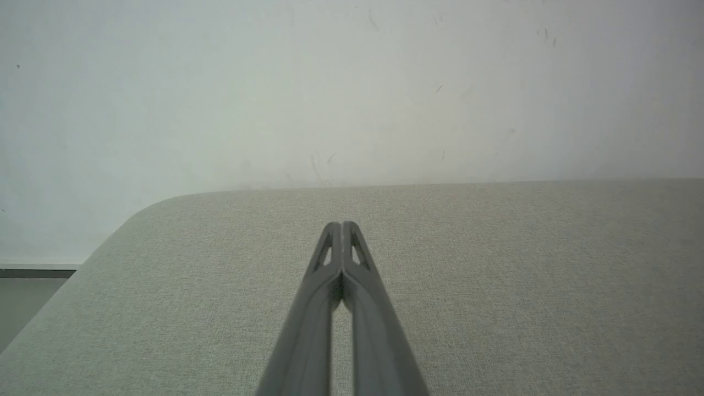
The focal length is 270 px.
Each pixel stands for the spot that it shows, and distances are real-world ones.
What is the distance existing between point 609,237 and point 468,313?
0.197 metres

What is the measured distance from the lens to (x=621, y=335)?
193 millimetres

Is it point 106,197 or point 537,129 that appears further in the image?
point 106,197

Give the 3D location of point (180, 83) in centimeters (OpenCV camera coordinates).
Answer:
(-30.2, -19.3, 47.7)

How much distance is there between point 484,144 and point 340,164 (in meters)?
0.288

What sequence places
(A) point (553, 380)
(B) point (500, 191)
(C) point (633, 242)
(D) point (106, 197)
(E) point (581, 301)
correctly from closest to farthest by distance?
(A) point (553, 380)
(E) point (581, 301)
(C) point (633, 242)
(B) point (500, 191)
(D) point (106, 197)

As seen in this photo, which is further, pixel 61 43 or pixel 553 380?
pixel 61 43

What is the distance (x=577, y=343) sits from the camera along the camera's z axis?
7.59 inches

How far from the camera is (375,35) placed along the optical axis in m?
0.428

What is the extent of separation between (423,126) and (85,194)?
793 mm

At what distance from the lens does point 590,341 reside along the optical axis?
0.632 ft

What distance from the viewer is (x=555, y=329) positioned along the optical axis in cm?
20.3

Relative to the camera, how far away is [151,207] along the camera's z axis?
46.3cm

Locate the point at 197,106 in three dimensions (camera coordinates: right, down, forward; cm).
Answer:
(-28.4, -15.7, 50.2)

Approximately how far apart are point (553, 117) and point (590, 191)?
199 mm

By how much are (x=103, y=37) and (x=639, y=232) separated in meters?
0.812

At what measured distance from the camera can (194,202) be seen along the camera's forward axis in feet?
1.419

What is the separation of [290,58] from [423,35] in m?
0.220

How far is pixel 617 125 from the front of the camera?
49.4 centimetres

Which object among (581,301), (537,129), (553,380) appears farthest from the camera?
(537,129)

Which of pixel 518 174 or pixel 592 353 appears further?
pixel 518 174

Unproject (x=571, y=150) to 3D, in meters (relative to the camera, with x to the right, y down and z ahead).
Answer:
(0.448, -0.081, 0.527)

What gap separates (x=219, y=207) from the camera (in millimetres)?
410
